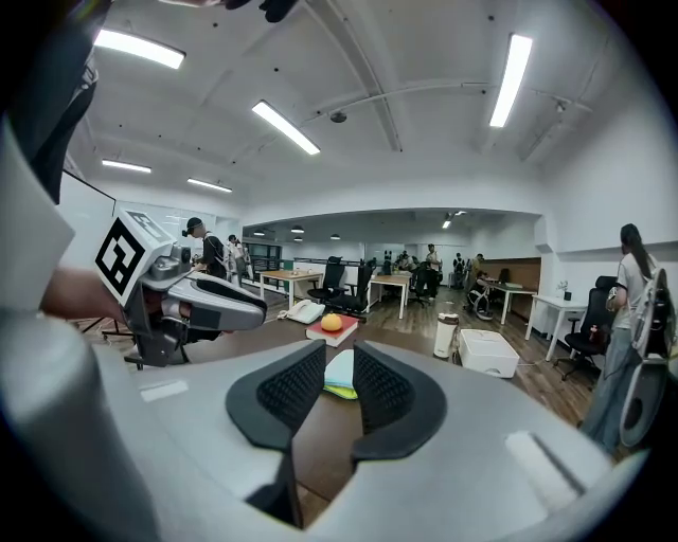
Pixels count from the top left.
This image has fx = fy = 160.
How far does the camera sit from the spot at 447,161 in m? 2.35 m
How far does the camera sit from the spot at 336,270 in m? 3.30 m
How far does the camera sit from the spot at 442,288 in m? 5.40 m
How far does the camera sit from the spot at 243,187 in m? 4.86 m
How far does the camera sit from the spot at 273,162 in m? 3.62 m
